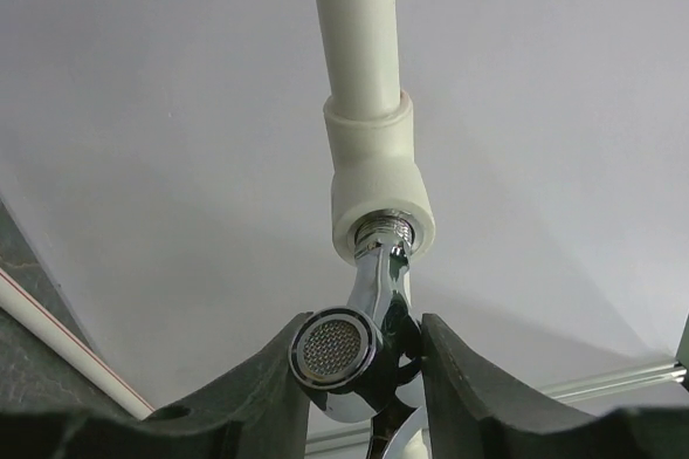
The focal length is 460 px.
What lateral offset do the fingertips have to make up to be aligned with the shiny silver faucet? Answer in a sentence.
Answer:
My estimate is 0.2 centimeters left.
What lateral offset do the fingertips have to make up to be aligned with the white pipe at (355, 5)? Answer in a sentence.
Answer:
My estimate is 0.3 centimeters left.
How far is the white pipe at (355, 5) beyond where the jaws currently end, along the gripper axis? Answer in a sentence.
Answer:
The white pipe at (355, 5) is 6.7 centimeters ahead.
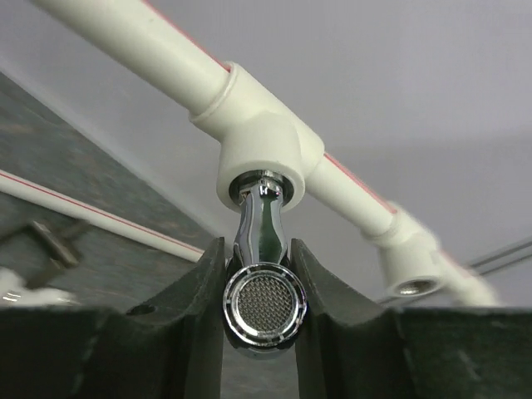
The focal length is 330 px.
What lateral offset do the fingertips have to make up to be aligned with the white pipe at (13, 186)? Answer in a sentence.
Answer:
My estimate is 31.9 centimeters left.
How far is the white pipe at (13, 186) beyond where the jaws currently end, along the gripper axis? Answer in a sentence.
Answer:
The white pipe at (13, 186) is 20.3 centimeters ahead.
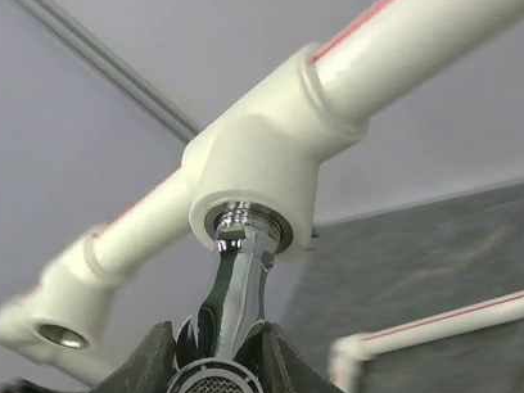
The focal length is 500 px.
What lateral offset do the fingertips have to make up to be aligned with the white pipe at (456, 0)? Answer in a sentence.
Answer:
My estimate is 5.5 centimeters right.
How far is the white pipe at (456, 0) beyond where the jaws currently end, along the gripper axis? Answer in a sentence.
Answer:
The white pipe at (456, 0) is 3.9 centimeters ahead.
